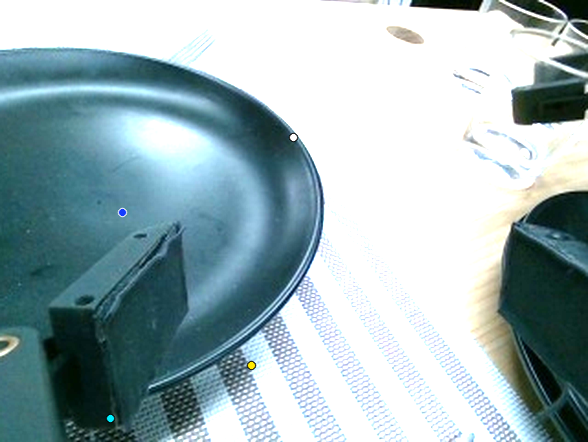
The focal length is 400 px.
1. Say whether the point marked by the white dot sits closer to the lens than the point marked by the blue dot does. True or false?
False.
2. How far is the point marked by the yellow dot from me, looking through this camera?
16cm.
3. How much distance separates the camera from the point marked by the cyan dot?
7cm.
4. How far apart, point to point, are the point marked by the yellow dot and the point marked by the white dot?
12cm.
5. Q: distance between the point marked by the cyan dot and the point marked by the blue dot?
14cm.
